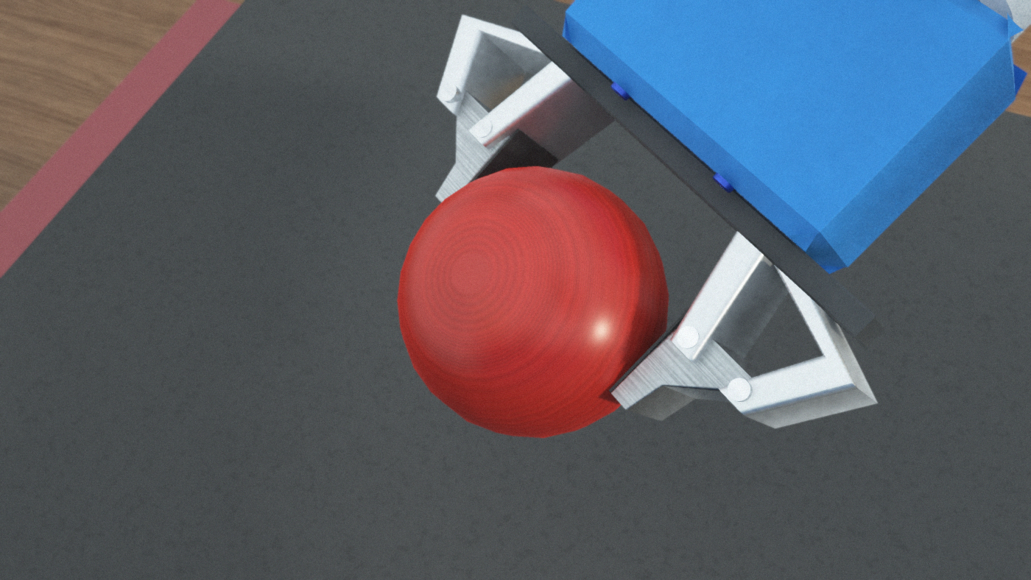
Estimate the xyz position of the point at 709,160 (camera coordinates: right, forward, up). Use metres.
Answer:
(0.041, 0.214, 0.027)

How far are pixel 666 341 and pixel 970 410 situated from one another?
17.1 centimetres

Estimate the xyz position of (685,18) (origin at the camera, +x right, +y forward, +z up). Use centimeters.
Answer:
(3.7, 22.0, 5.9)

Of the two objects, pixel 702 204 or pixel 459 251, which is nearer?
pixel 459 251

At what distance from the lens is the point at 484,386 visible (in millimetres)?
211

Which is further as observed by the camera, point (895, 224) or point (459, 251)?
point (895, 224)

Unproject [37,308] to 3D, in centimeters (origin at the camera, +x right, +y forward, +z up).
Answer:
(-16.8, 35.8, -0.6)

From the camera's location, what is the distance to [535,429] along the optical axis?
0.722 feet

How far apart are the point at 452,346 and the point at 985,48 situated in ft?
0.385

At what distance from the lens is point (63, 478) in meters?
0.318

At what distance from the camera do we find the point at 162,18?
66.14 inches

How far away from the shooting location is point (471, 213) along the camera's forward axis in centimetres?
21.5

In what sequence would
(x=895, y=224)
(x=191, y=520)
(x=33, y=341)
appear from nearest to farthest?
(x=191, y=520) → (x=33, y=341) → (x=895, y=224)

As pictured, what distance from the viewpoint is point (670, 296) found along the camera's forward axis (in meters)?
0.360

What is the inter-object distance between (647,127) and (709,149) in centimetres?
2.0

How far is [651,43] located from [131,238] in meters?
0.233

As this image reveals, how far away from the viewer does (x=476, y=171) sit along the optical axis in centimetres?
24.2

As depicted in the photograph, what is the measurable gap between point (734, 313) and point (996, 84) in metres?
0.068

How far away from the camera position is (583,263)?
8.12 inches

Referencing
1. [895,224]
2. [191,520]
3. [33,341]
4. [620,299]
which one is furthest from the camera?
[895,224]

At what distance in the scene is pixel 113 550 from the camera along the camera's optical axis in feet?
0.996

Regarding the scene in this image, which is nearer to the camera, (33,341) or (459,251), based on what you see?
(459,251)

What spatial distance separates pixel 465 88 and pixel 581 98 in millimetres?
29
